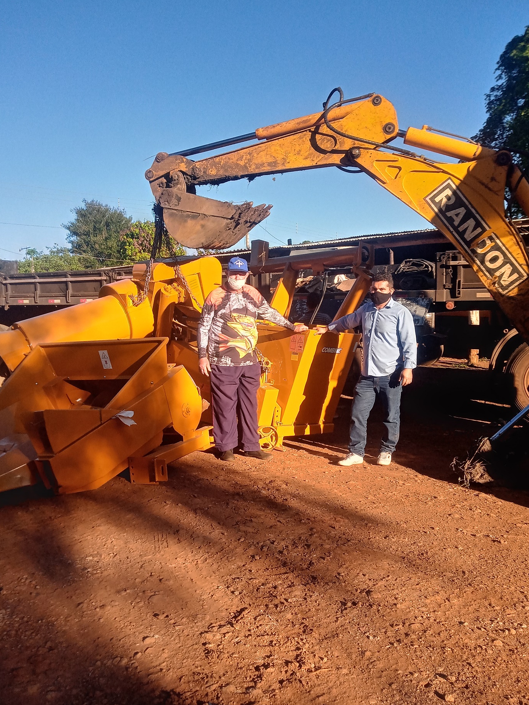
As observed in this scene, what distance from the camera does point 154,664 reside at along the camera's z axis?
221cm

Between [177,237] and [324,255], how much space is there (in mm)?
1574

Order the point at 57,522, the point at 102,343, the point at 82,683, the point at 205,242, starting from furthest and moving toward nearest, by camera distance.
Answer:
the point at 205,242 → the point at 102,343 → the point at 57,522 → the point at 82,683

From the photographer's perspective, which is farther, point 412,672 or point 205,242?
point 205,242

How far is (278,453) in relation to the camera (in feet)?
17.7

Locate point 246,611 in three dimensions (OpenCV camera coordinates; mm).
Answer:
(-90, 1259, 2620)

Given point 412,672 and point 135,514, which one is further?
point 135,514

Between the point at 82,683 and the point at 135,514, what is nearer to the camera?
the point at 82,683

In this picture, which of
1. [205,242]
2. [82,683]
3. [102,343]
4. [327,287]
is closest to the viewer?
[82,683]

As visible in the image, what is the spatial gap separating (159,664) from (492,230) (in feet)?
14.4

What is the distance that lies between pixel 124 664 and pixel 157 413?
2097 mm

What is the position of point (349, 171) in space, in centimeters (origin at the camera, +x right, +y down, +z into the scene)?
(87, -183, 560)

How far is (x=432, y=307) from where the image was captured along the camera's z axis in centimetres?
735

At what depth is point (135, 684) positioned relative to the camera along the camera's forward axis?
2.10m

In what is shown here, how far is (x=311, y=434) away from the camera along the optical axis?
5.81 meters

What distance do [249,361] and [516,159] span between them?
13.5 metres

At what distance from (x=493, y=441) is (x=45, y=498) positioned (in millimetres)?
3687

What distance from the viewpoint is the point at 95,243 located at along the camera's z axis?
44.8m

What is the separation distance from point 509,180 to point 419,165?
2.63 feet

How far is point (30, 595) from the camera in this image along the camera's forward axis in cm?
272

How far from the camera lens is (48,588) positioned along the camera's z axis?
280 centimetres

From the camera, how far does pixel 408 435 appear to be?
627cm

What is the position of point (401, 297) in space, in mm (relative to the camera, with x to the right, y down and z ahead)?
(1824, -728, 7327)
